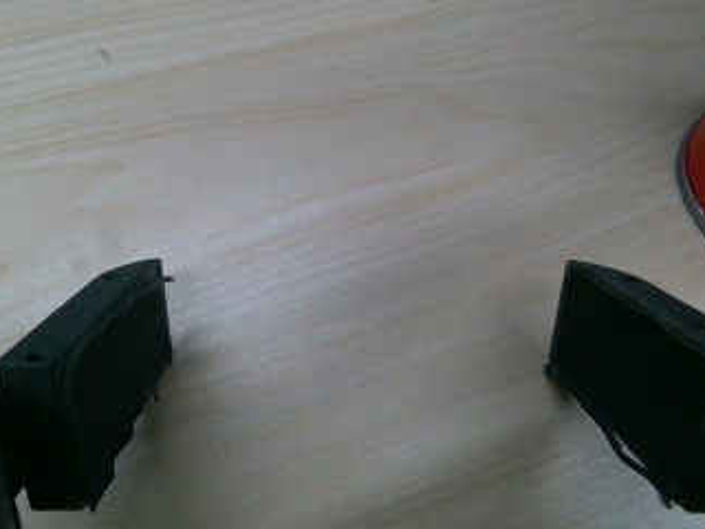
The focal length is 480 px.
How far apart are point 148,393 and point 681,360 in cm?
8.0

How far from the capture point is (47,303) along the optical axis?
0.341 ft

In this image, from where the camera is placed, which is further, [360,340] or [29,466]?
[360,340]

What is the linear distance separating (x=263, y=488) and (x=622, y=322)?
6.9 cm

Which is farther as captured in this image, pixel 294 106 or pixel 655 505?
pixel 294 106

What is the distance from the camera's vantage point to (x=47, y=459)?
5.9cm

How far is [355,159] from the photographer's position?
5.06 inches

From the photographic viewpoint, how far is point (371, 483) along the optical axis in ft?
0.300

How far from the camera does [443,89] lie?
0.143 m

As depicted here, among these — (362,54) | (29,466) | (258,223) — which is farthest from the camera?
(362,54)

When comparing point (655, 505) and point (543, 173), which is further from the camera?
point (543, 173)

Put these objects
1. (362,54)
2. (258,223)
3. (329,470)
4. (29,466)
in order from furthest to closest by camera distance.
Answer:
(362,54)
(258,223)
(329,470)
(29,466)

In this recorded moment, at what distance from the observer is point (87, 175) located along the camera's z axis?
0.397 ft

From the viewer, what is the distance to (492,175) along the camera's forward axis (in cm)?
12.9

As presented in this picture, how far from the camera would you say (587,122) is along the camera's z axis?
14.0 centimetres

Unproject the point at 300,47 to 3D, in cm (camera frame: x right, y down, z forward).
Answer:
(-1.6, -6.8, 14.9)

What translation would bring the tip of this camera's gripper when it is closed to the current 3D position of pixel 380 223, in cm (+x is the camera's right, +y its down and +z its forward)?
(0.4, -1.8, 0.6)

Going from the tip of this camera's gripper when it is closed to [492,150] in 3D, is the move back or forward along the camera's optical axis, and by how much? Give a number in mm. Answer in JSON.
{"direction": "forward", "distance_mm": 19}

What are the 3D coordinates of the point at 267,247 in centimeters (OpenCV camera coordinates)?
(-2.1, -0.4, 11.4)

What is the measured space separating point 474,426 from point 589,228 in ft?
0.195

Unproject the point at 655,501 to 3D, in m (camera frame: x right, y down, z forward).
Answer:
(0.057, 0.045, 0.094)

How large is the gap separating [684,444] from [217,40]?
6.00 inches

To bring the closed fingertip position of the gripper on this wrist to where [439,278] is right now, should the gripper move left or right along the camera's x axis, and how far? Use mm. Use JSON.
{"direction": "right", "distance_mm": 18}

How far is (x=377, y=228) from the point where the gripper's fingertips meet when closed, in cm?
1.8

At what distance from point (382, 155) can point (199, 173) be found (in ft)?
0.160

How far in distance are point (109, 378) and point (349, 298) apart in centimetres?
5.5

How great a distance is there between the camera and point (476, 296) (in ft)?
0.367
